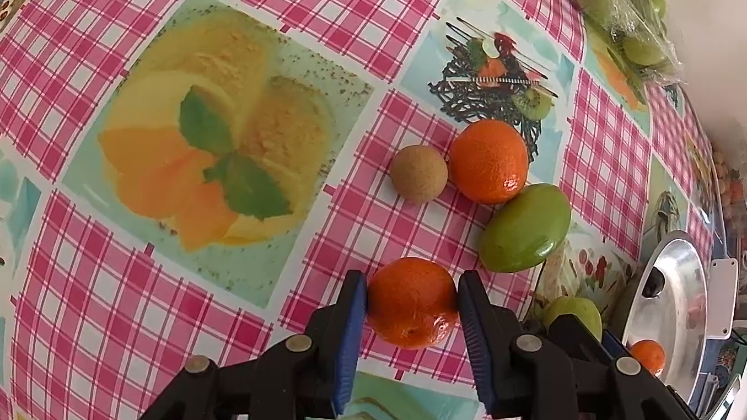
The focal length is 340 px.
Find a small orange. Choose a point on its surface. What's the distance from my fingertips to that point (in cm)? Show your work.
Where the fingertips would meet: at (408, 282), depth: about 13.1 cm
Small orange: at (488, 161), depth: about 14.3 cm
Ahead = object depth - fingertip depth = 14.3 - 13.1 = 1.2 cm
Right of the fingertips: about 3.5 cm
Down from the fingertips: about -4.9 cm
Total distance = sqrt(ahead^2 + right^2 + down^2) = sqrt(1.2^2 + 3.5^2 + (-4.9)^2) = 6.1 cm
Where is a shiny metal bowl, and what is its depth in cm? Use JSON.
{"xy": [672, 318], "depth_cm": 26.2}
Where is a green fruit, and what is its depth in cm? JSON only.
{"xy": [531, 224], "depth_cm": 14.9}
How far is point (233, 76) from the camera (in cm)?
13.1
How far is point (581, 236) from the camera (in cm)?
20.7
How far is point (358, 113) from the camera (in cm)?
15.4
